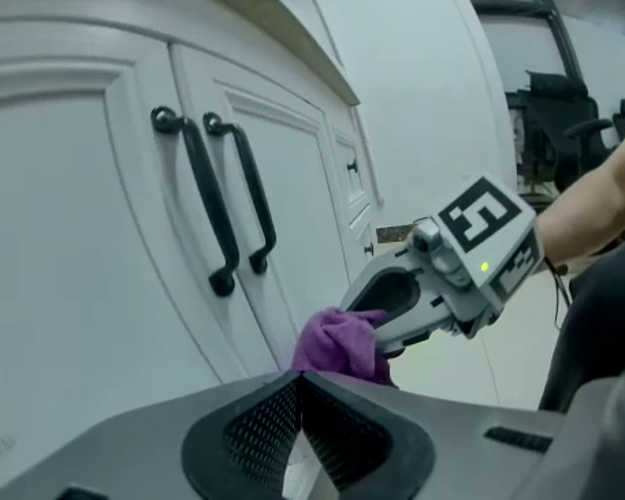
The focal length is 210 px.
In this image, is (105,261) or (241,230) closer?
(105,261)

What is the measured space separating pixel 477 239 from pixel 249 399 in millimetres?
168

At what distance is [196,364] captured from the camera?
0.102 m

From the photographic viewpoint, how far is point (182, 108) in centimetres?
10.9

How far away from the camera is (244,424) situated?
0.177 feet

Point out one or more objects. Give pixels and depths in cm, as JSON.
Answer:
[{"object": "cloth", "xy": [339, 342], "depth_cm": 14.0}]

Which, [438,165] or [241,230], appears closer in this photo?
[241,230]

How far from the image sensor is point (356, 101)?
0.570 metres

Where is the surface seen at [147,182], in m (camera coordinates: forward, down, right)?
(0.090, -0.039, -0.087)

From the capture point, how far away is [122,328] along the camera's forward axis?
2.78 inches

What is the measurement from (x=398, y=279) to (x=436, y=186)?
4.502 ft

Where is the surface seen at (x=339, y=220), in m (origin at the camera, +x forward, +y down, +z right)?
(0.373, -0.053, 0.049)

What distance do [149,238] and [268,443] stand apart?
11.4cm

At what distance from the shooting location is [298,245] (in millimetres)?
233

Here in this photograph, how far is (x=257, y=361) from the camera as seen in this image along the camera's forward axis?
14.7cm

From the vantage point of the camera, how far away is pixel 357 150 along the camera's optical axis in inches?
23.31

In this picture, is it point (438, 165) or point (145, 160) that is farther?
point (438, 165)

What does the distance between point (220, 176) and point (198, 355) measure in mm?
120
